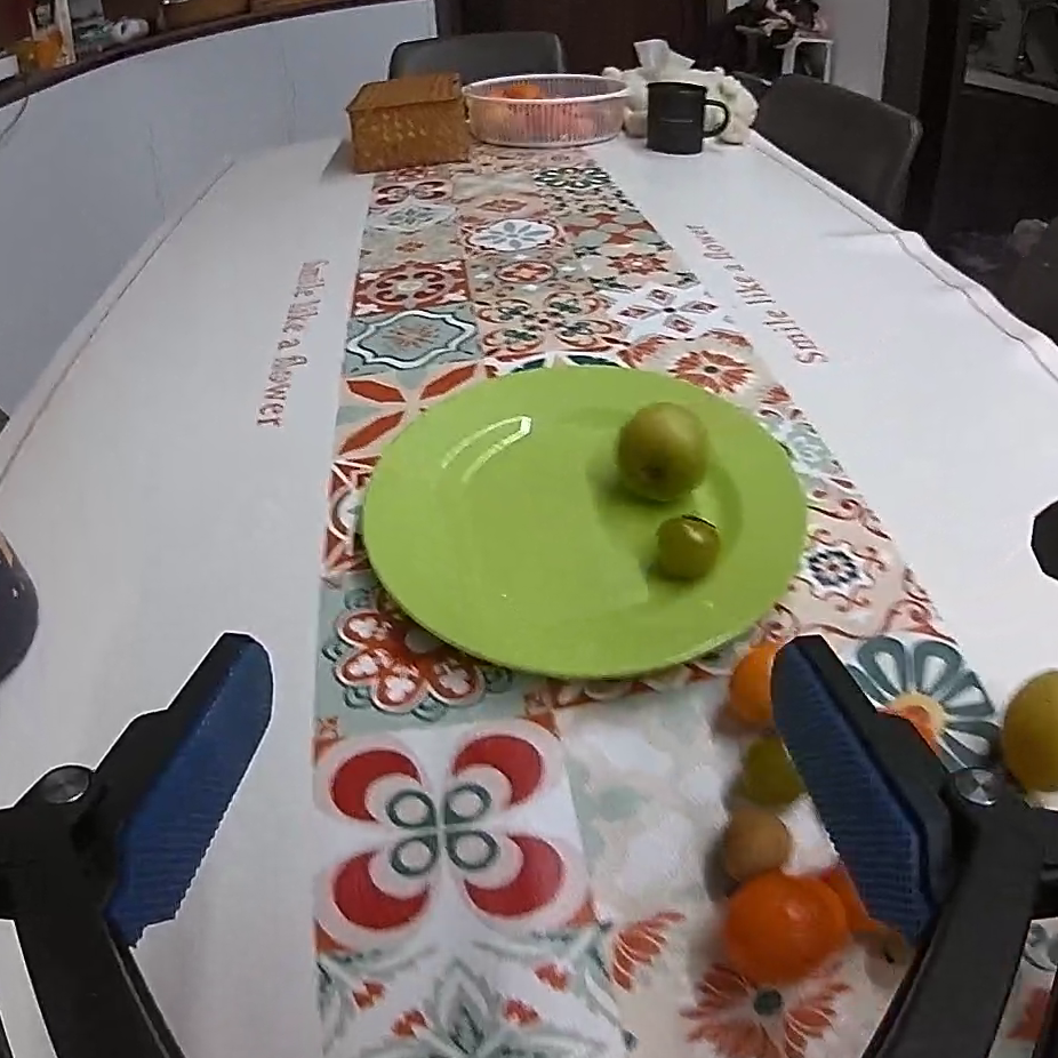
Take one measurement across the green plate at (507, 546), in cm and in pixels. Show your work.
Actual span ≈ 21.7 cm
Edge pixels: (361, 510), (806, 536)
Apparent span = sqrt((806 - 361)^2 + (536 - 510)^2) = 446 px
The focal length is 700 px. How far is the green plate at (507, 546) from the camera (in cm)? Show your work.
Distance from the camera = focal length * actual span / apparent span = 700 * 21.7 / 446 = 34.1 cm
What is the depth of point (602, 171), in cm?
84.4
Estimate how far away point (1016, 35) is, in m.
1.931
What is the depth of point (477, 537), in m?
0.347
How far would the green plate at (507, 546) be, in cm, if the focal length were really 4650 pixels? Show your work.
Distance from the camera = focal length * actual span / apparent span = 4650 * 21.7 / 446 = 226.2 cm
